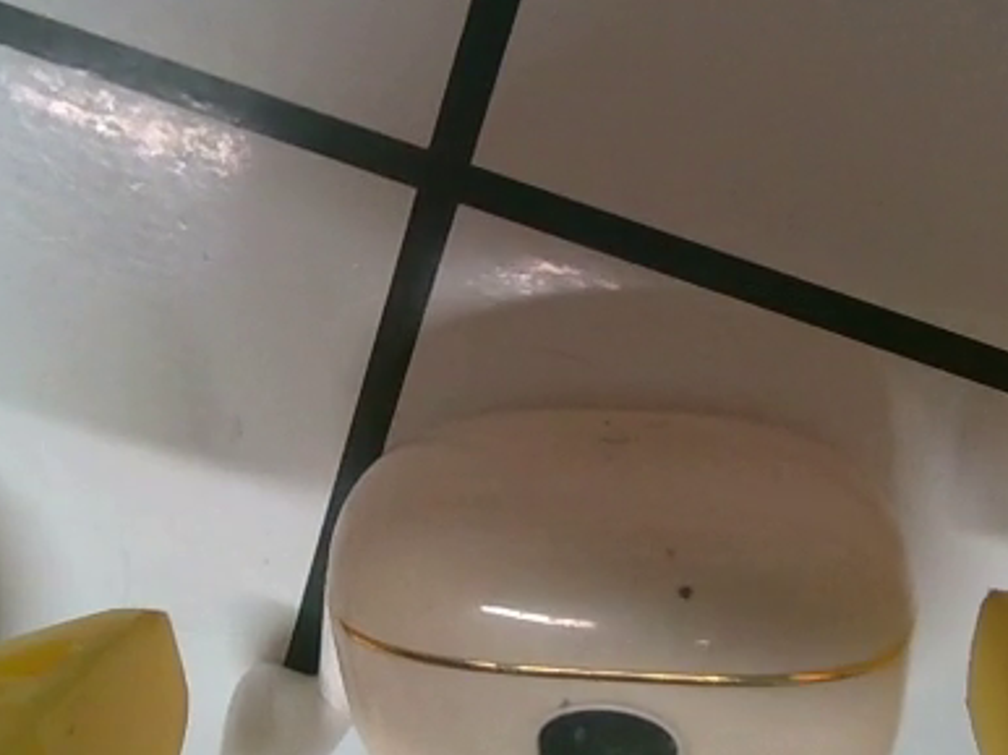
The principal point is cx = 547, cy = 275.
- Estimate the offset from the camera to the lid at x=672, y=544 in cm, expressed along x right, y up, z backward.
= (1.1, -2.3, -8.9)
